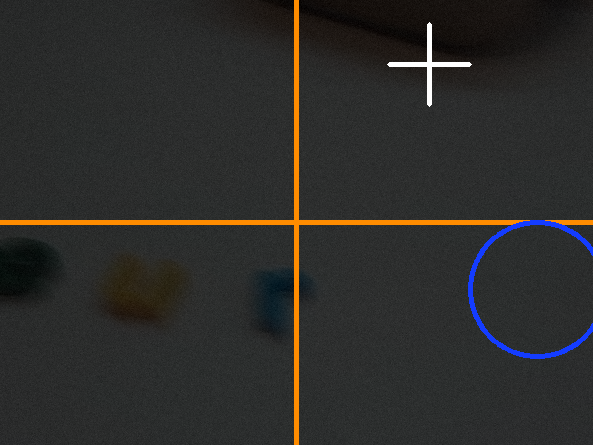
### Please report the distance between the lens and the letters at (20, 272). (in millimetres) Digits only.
314

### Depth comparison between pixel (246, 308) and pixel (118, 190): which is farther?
pixel (118, 190)

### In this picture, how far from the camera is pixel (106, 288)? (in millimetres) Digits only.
304

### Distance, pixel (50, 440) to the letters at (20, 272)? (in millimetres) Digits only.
72

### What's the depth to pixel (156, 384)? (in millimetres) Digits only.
279

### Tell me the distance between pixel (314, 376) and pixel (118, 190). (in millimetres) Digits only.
120

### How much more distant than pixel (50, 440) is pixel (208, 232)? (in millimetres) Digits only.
71

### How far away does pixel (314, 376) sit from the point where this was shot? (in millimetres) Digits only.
281

